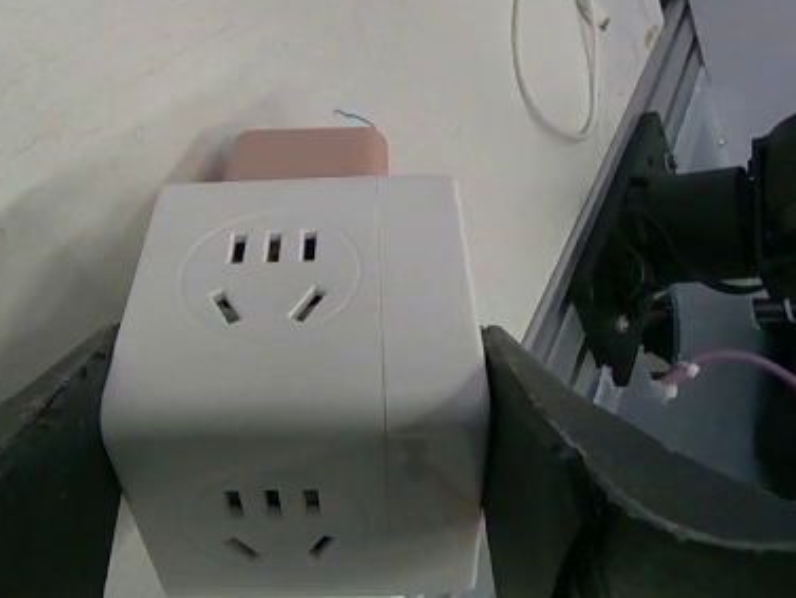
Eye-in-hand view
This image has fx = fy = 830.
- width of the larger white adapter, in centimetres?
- 5.7 cm
